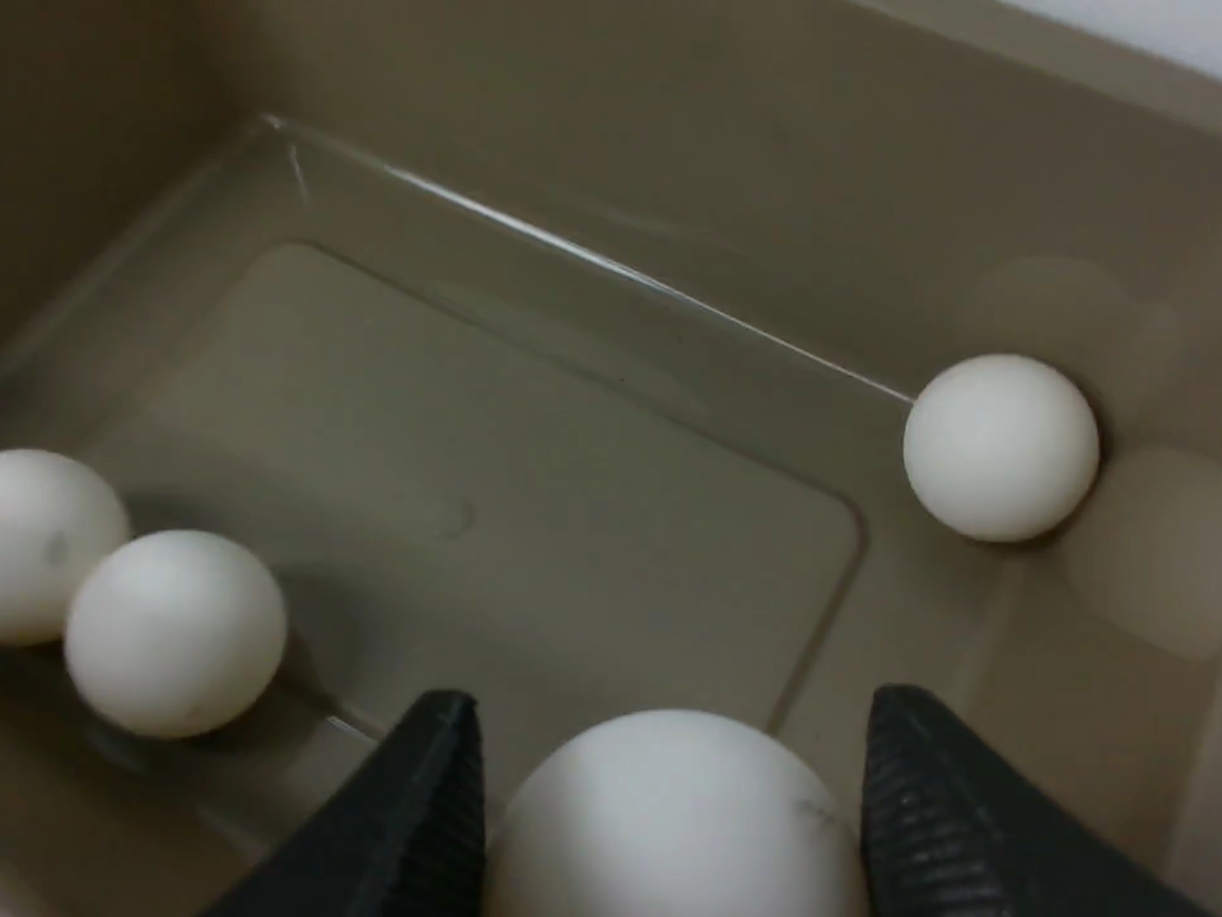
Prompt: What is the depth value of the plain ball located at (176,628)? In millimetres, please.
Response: 220 millimetres

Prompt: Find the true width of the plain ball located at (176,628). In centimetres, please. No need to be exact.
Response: 4 centimetres

